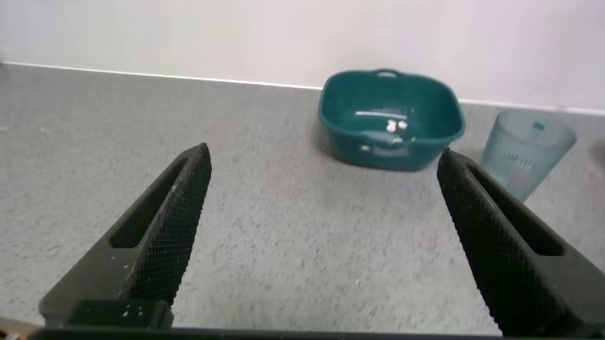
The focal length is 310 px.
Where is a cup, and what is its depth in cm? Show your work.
Pixel: (525, 152)
Endpoints: (495, 121), (551, 169)
Apparent size = sqrt((551 - 495)**2 + (169 - 121)**2) = 74 px
Real size ~ 8.4 cm
Depth = focal length * real size / apparent size = 310 * 8.4 / 74 = 35.2 cm
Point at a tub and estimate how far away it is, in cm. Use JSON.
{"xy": [391, 117], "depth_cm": 57.0}
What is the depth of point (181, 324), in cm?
30.2
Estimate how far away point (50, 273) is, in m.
0.348
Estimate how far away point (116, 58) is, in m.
0.745
